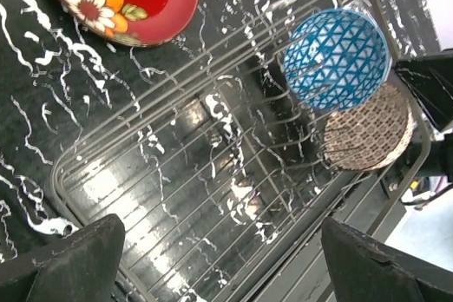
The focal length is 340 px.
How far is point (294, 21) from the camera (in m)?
0.473
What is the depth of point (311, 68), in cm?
40.8
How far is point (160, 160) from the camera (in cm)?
36.3
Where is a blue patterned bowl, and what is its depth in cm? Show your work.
Location: (336, 60)
Edge pixels: (298, 97), (372, 23)
Size in pixels = √((372 - 298)² + (97 - 23)²) = 105 px
Real size ≈ 11.7 cm
Distance from the camera = focal length × real size / size in pixels = 340 × 11.7 / 105 = 37.9 cm
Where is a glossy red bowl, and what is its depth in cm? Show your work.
Location: (135, 7)
Edge pixels: (67, 7), (195, 7)
Size in pixels = 195 - 67 = 128 px
Real size ≈ 13.1 cm
Distance from the camera = focal length × real size / size in pixels = 340 × 13.1 / 128 = 34.8 cm
